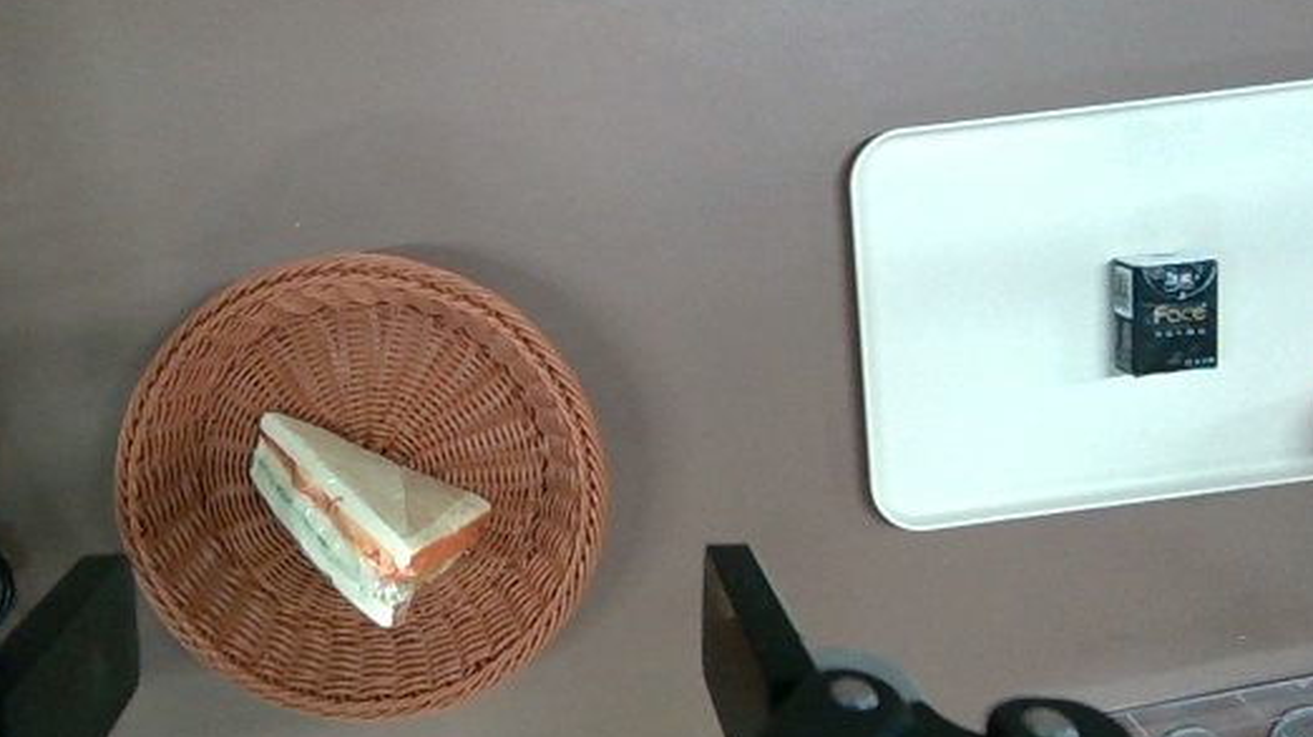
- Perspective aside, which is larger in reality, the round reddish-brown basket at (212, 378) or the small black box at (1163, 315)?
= round reddish-brown basket
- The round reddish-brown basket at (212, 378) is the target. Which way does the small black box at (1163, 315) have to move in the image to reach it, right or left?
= left
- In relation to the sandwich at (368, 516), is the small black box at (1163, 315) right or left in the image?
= right
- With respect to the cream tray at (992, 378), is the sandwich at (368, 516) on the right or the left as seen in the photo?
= left
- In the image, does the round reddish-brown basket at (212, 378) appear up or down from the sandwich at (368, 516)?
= up
